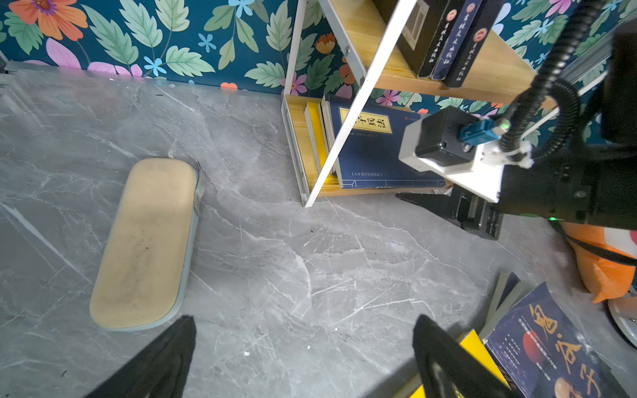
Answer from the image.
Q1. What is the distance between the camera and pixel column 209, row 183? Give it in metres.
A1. Somewhere near 0.323 metres.

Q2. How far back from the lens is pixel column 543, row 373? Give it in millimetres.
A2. Its depth is about 302 millimetres.

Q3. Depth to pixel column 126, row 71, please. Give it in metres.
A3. It's about 0.392 metres away.

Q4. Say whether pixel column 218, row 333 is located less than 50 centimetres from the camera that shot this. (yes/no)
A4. yes

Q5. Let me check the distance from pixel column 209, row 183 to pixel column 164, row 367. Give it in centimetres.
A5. It's about 27.8 centimetres.

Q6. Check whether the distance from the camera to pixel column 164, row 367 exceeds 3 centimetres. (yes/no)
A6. yes

